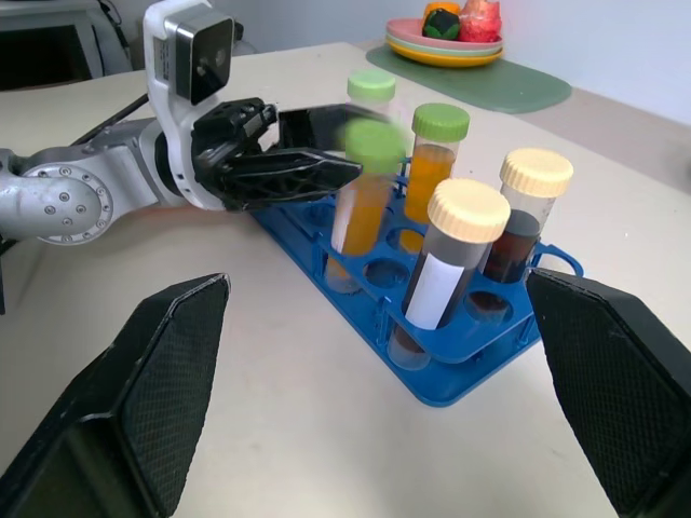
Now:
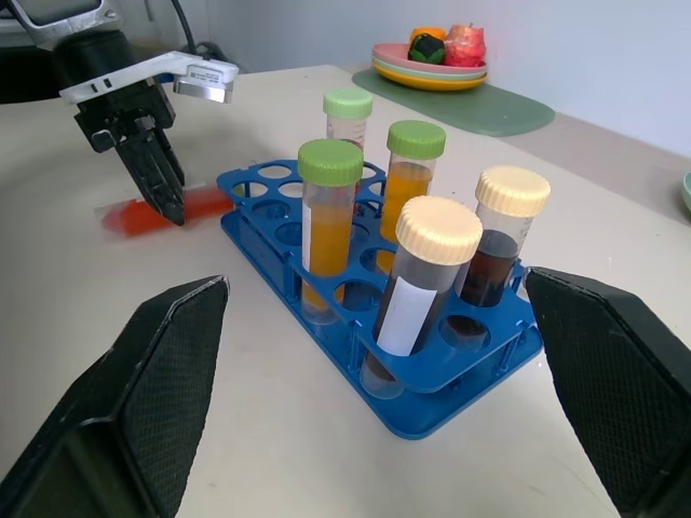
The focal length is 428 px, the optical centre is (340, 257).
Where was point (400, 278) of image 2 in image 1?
[430, 256]
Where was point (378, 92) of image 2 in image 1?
[393, 70]
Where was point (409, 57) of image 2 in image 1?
[424, 33]
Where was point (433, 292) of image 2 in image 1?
[461, 269]
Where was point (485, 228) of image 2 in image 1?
[511, 208]
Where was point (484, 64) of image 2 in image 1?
[499, 39]
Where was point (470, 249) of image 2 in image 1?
[497, 228]
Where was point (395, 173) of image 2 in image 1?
[419, 155]
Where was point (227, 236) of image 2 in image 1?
[253, 218]
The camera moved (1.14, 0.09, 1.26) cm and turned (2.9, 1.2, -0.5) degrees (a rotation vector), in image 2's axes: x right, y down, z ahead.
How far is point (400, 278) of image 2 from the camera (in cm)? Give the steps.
Same point in image 1: (430, 256)
Lens distortion: small
With the camera's turn undone = (430, 256) rotated by (-2.9, -1.2, 0.5) degrees = (421, 278)
Disparity in x = 421 - 400 = 21 px
Pixels from centre = 421 - 340 = 81 px
Depth = (focal length * move right - pixels from centre * move ahead) / disparity = (428 * 1.14 - 81 * 1.26) / 21 = (487.92 - 102.06) / 21 = 385.86 / 21 = 18.4 cm
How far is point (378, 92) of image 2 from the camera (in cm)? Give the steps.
Same point in image 1: (393, 70)
Lens distortion: small
With the camera's turn undone = (393, 70) rotated by (-2.9, -1.2, 0.5) degrees = (384, 96)
Disparity in x = 384 - 378 = 6 px, too small to triangulate
Estimated depth ~ 69.3 cm
